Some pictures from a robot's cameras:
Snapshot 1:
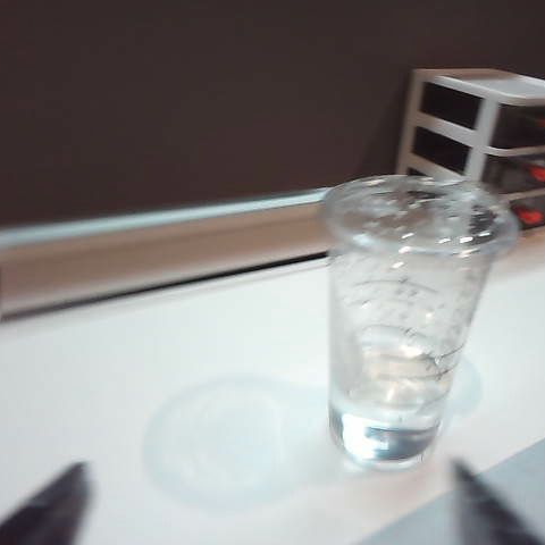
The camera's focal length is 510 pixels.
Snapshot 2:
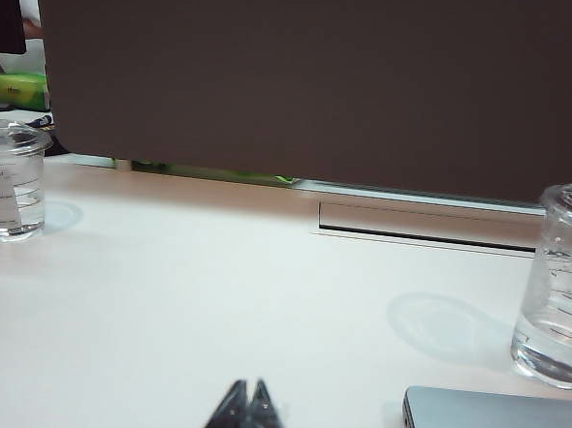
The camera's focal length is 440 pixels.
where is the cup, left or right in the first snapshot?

right

